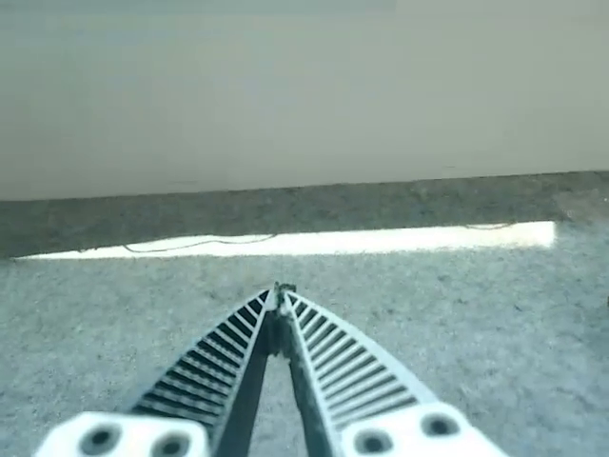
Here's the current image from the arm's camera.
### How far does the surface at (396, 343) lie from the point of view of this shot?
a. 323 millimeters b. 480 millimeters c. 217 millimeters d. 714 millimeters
a.

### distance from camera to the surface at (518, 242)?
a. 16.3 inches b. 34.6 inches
a.

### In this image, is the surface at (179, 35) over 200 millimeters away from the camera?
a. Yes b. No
a.

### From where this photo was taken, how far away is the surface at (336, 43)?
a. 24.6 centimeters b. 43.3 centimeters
b.

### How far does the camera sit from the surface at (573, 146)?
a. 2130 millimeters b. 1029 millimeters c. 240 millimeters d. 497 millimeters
d.

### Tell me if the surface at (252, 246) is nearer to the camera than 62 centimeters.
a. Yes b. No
a.

